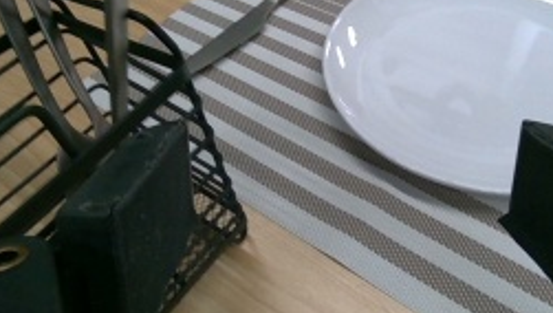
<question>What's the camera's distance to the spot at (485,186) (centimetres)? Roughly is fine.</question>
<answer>24</answer>
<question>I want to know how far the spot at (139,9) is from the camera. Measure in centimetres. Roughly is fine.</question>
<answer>39</answer>
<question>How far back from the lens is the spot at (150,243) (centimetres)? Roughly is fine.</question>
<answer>8</answer>
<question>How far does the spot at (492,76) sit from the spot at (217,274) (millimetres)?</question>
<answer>205</answer>
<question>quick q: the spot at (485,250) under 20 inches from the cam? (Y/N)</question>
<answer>Y</answer>
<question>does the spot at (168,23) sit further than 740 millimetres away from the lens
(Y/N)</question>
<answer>N</answer>
